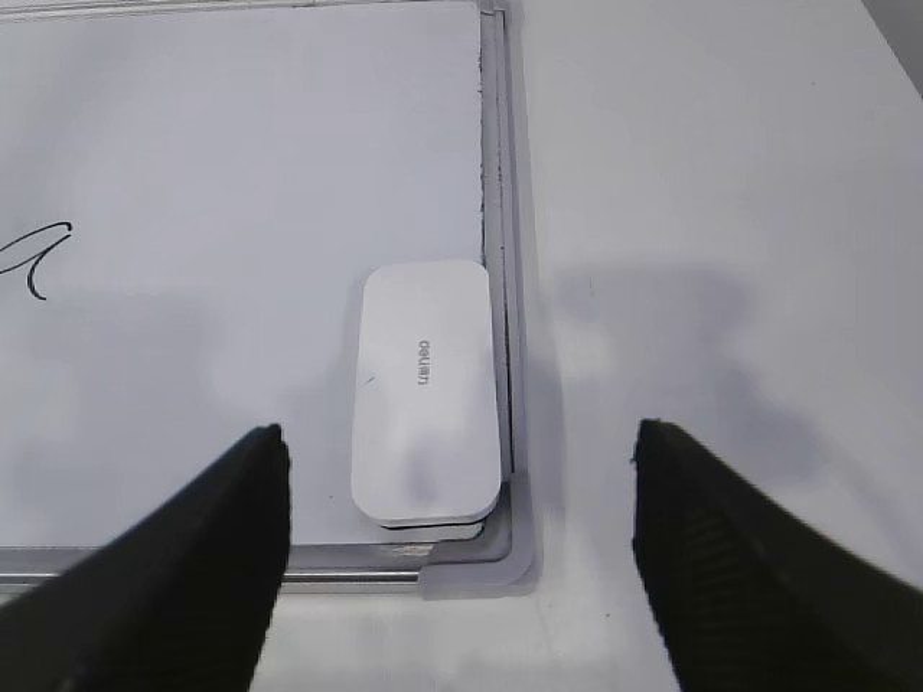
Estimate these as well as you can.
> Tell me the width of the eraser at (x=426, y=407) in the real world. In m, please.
0.060 m
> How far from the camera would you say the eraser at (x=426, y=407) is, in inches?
11.7 in
